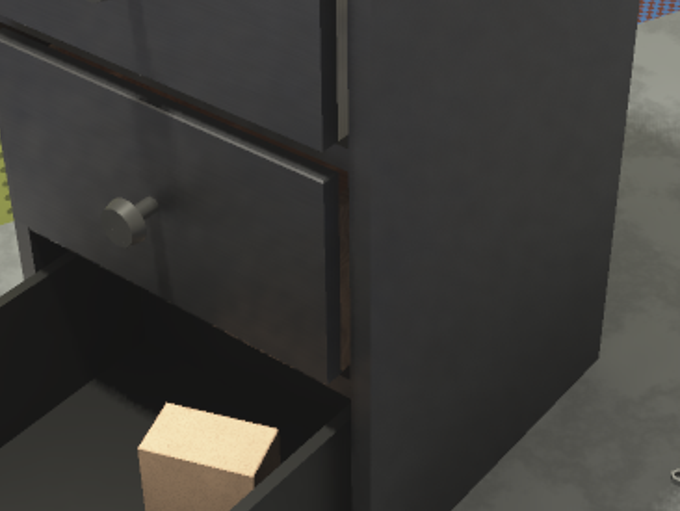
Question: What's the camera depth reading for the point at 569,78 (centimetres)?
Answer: approximately 86.5 cm

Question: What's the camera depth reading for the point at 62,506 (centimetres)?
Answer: approximately 94.6 cm

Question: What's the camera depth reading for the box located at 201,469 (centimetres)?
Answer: approximately 87.2 cm

